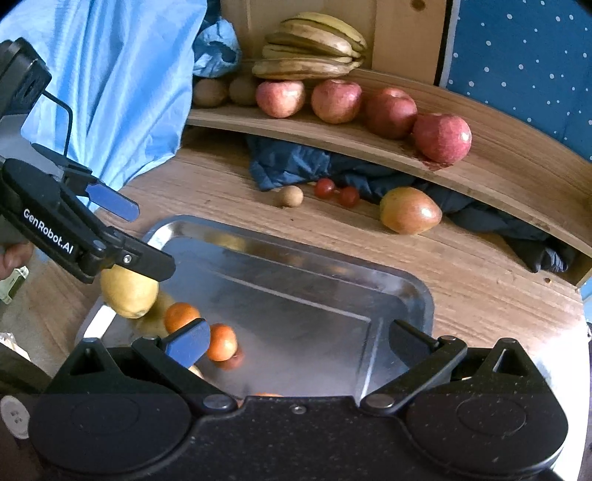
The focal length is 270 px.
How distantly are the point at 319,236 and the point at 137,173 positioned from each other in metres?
0.313

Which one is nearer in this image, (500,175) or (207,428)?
(207,428)

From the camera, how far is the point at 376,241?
0.956 feet

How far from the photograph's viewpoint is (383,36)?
0.266 metres

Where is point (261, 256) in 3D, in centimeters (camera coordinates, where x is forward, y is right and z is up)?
(27.5, -3.7, -0.2)

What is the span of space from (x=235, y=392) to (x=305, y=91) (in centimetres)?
35.2

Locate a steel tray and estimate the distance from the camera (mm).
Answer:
(296, 289), 253 mm

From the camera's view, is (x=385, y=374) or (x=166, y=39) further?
(x=166, y=39)

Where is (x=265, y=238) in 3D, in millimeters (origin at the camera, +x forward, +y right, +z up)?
(273, -33, 16)

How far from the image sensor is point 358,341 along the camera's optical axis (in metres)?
0.220

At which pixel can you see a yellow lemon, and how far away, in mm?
[128,296], 198 mm

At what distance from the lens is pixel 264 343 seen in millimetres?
220

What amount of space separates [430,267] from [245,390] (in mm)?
213

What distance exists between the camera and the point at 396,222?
27.3 cm

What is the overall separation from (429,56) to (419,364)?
364 mm

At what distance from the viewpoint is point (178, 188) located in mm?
356

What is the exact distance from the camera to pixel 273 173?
34.1 cm

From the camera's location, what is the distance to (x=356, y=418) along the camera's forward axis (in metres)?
0.051

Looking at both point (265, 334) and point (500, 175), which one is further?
point (500, 175)
